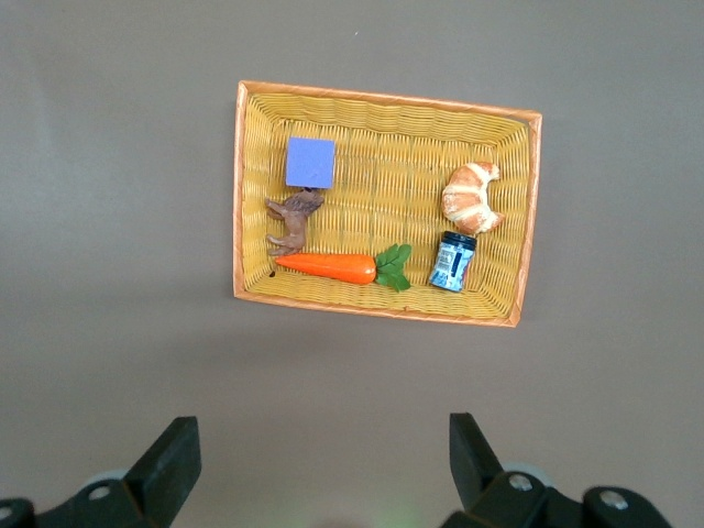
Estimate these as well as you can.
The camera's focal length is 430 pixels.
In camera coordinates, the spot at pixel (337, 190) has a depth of 61 cm.
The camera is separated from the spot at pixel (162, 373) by 64 cm.
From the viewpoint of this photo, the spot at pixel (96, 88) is 59 cm away.
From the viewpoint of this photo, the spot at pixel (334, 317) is 63 cm away.
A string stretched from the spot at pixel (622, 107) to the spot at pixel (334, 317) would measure 51 cm.
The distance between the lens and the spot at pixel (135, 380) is 64 cm.
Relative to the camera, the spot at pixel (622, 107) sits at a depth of 60 cm.
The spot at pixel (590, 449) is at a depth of 66 cm.
